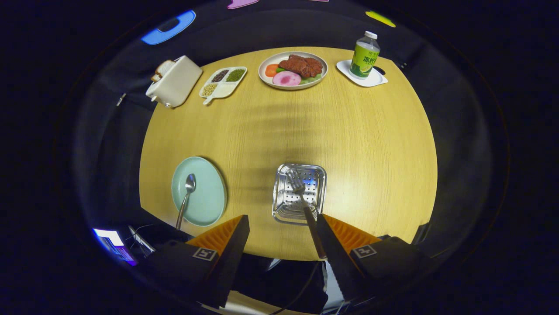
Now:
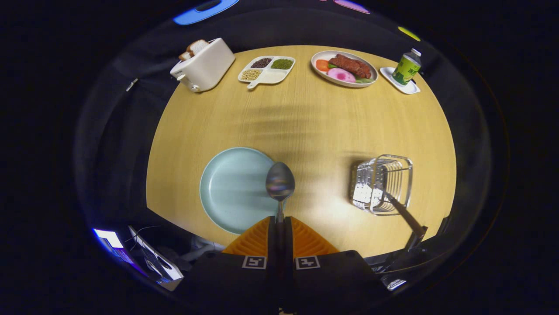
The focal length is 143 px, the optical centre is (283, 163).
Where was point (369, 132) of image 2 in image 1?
[307, 135]
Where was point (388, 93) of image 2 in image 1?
[341, 89]
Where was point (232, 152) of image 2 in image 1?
[190, 161]
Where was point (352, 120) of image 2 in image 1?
[289, 126]
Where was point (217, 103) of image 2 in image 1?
[185, 118]
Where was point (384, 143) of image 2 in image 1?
[323, 146]
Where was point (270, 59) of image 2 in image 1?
[227, 71]
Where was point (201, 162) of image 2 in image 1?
[174, 169]
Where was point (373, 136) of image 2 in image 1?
[311, 139]
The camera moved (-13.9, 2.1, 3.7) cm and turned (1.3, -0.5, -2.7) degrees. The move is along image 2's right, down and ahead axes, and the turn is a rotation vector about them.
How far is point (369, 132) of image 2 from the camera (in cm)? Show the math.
In image 1: (307, 135)
Lens distortion: too large to triangulate
Depth: about 28.1 cm
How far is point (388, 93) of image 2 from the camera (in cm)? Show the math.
In image 1: (341, 89)
Lens distortion: too large to triangulate
Depth: about 28.6 cm
